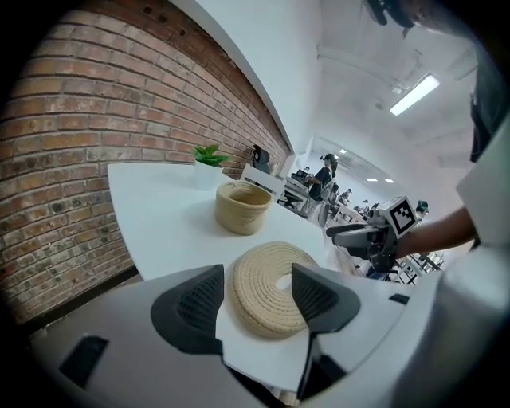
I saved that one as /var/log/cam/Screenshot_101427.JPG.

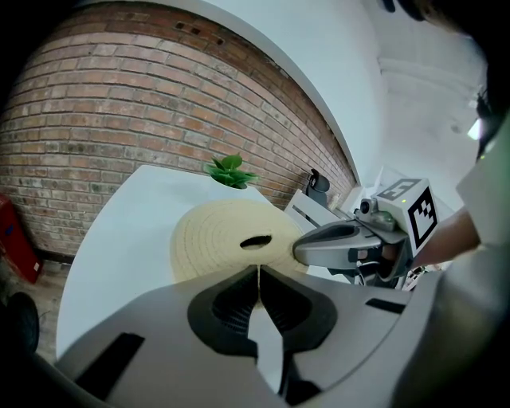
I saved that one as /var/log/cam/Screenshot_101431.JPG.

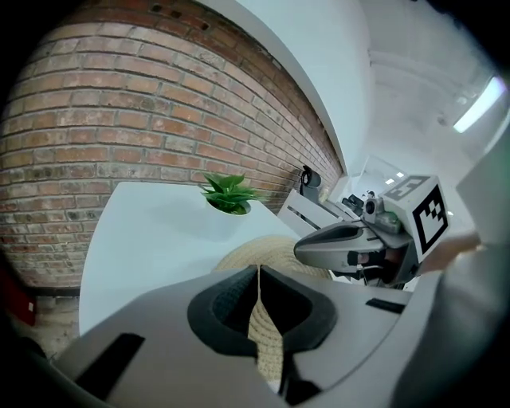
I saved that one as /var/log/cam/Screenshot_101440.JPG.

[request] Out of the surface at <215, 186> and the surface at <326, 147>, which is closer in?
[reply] The surface at <215, 186>
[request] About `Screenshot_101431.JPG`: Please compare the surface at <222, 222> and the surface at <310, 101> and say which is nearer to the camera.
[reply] The surface at <222, 222>
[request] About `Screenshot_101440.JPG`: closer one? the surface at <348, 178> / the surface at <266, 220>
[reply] The surface at <266, 220>
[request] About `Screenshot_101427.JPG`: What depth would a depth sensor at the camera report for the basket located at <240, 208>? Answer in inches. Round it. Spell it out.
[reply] Ten inches
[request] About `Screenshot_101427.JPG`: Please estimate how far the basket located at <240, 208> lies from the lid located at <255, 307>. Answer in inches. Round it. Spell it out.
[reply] Seven inches
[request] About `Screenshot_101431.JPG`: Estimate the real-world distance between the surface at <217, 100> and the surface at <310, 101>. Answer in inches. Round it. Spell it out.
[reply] Twenty-five inches
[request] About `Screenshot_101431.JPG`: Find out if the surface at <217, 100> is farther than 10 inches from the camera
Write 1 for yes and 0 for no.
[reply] 1
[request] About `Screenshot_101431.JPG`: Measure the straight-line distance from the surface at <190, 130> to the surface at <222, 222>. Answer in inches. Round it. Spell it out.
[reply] Twenty inches
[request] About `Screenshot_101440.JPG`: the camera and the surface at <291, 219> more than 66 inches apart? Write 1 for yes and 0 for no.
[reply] 0
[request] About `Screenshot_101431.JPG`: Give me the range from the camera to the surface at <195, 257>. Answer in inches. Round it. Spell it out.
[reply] Four inches
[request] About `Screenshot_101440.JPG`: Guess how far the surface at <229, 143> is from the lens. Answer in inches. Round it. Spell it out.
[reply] Twenty inches
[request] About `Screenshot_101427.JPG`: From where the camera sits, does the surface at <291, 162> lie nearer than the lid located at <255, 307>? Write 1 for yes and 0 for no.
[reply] 0
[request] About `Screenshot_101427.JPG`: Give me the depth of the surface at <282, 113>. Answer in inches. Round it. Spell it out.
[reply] Forty-four inches
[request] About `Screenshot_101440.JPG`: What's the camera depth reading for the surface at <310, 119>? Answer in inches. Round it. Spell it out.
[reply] Thirty inches
